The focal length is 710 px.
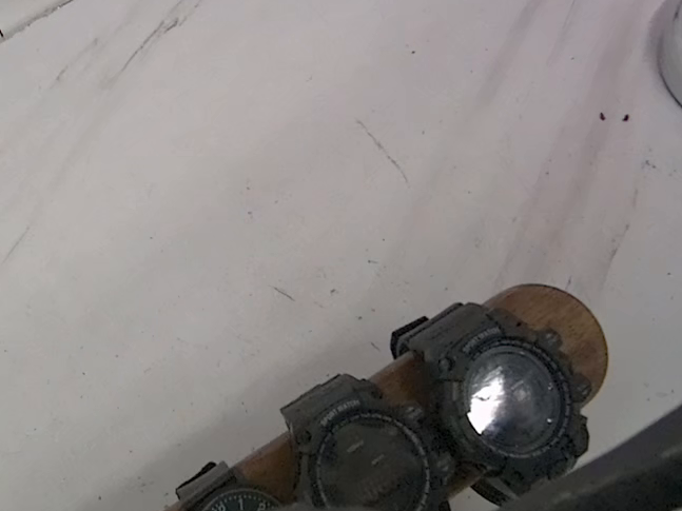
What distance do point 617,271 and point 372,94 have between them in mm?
161

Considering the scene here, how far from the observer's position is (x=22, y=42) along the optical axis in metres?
0.468

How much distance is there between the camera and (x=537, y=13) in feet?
1.532

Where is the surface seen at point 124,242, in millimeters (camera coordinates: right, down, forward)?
(-119, -6, 375)

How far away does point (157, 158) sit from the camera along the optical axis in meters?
0.408

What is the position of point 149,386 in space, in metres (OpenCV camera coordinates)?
(-0.093, 0.060, 0.331)

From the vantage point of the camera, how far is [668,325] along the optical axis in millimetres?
349

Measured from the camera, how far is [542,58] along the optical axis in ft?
1.456

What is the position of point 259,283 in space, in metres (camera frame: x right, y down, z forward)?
(-0.043, 0.014, 0.360)

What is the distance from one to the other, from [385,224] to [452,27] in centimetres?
15.0

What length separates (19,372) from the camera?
33.3cm

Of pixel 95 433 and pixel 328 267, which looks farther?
pixel 328 267

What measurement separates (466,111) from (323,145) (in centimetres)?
8.1

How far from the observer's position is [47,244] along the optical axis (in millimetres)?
374

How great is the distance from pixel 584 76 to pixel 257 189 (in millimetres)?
191

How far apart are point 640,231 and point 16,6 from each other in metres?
0.428

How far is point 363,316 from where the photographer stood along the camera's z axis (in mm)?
349

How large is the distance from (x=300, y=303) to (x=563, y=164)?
0.153 metres

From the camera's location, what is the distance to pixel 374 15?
47.4cm
